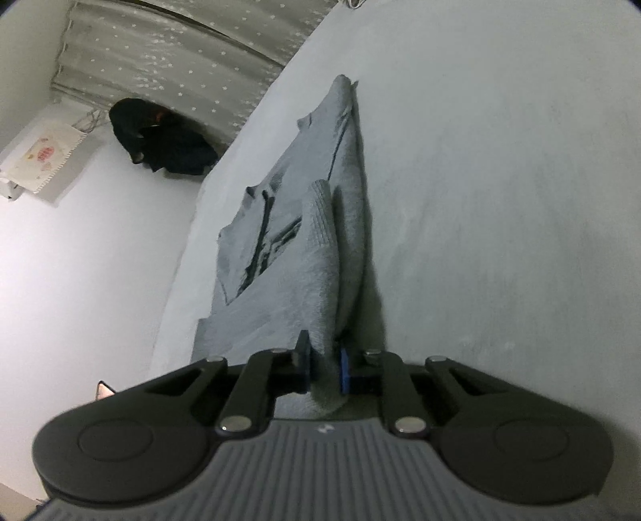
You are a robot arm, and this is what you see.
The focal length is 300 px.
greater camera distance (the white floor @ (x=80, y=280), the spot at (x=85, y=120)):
the spot at (x=85, y=120)
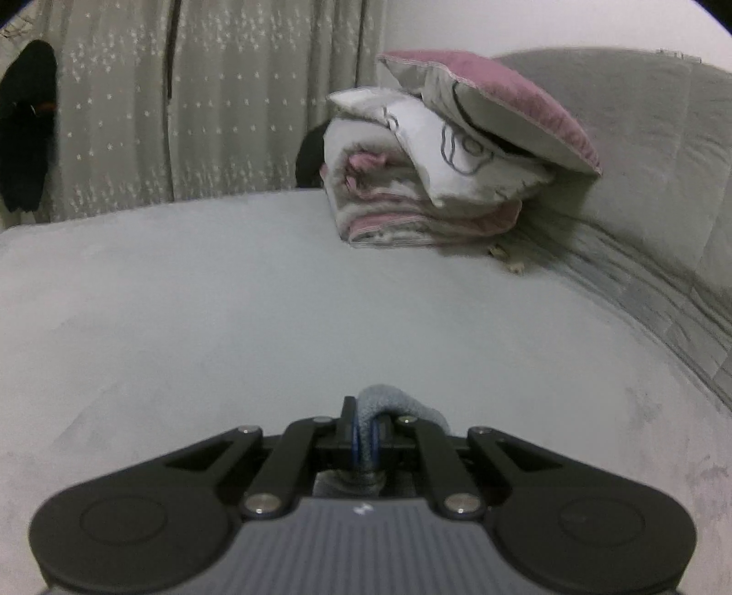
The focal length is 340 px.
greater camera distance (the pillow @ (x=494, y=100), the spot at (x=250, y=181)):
the spot at (x=250, y=181)
